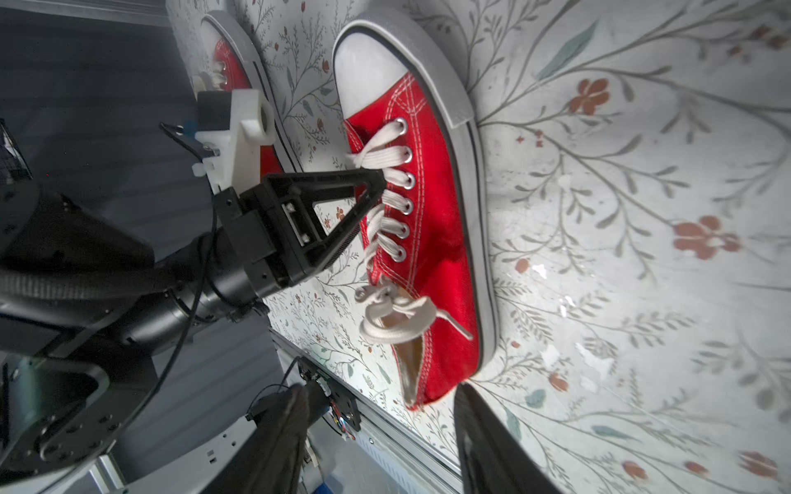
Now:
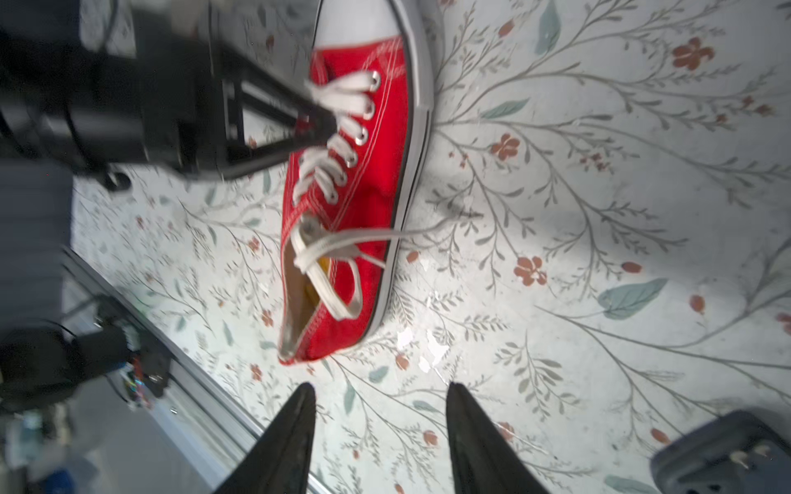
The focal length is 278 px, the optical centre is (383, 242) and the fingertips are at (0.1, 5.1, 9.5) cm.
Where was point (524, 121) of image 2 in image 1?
[603, 52]
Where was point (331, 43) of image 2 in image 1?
[353, 111]
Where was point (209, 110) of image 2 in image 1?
[282, 233]
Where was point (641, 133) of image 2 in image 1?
out of view
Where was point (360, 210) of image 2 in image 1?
[434, 249]
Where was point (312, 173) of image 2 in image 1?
[375, 239]
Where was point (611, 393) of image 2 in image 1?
out of view
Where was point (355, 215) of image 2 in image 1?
[430, 256]
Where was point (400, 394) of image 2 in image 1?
[572, 419]
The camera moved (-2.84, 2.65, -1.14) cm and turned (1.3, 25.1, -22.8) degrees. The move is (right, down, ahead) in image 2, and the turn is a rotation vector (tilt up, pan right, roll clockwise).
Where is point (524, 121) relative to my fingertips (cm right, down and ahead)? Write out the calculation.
Same point in image 1: (603, 52)
Lens distortion: small
With the camera's turn undone = (603, 52) rotated by (-1.3, -25.1, 22.8) degrees = (488, 158)
Parallax in y = 158 − 121 = 37 px
Pixels from centre = 158 − 242 = -84 px
Depth = (focal length × move down − pixels from centre × move ahead) / parallax = (278 × 2.65 − (-84) × (-1.14)) / 37 = (736.7 − 95.76) / 37 = 640.94 / 37 = 17.3 cm
Right of the camera ≈ 8.8 cm
Down from the camera ≈ -7.0 cm
Offset = (right, down, depth) − fingertips = (8.8, -7.0, 17.3) − (0.1, 5.1, 9.5) = (8.7, -12.1, 7.8) cm
Is that point where the fingertips would close? no
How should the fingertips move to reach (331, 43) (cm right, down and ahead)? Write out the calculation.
Same point in image 1: (353, 111)
Lens distortion: small, but non-square pixels can throw off triangulation
Depth by eye ≈ 18.4 cm
Right of the camera ≈ -3.4 cm
Down from the camera ≈ -12.3 cm
Offset = (right, down, depth) − fingertips = (-3.4, -12.3, 18.4) − (0.1, 5.1, 9.5) = (-3.5, -17.4, 8.9) cm
Is that point where the fingertips would close? no
